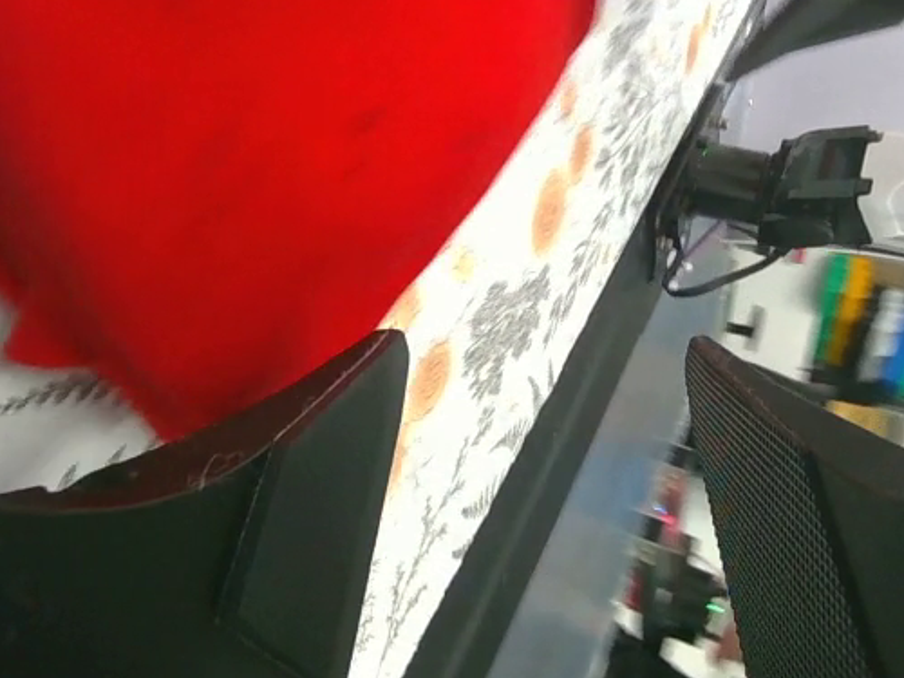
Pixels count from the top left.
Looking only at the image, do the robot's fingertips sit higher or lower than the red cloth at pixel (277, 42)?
lower
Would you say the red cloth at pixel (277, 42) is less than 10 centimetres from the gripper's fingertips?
yes
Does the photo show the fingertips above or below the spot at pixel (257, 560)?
above
